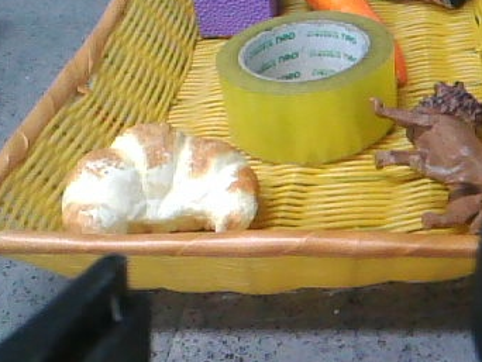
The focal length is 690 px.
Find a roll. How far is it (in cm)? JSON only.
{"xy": [319, 55], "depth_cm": 47.5}
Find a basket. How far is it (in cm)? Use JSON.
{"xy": [159, 72], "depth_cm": 49.7}
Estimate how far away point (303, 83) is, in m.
0.397
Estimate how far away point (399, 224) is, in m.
0.365
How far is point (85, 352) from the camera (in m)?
0.090
